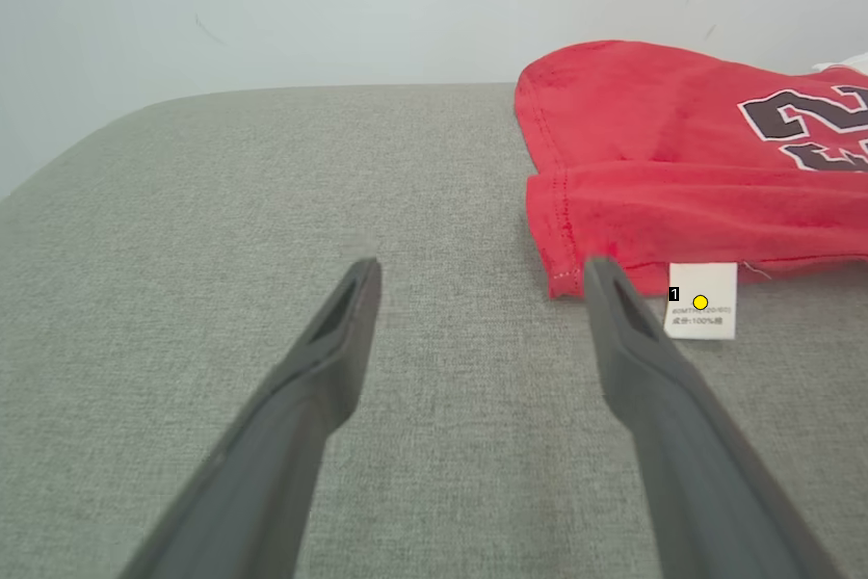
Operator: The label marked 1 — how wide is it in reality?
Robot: around 1.0 inches
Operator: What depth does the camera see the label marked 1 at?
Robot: around 7.9 inches
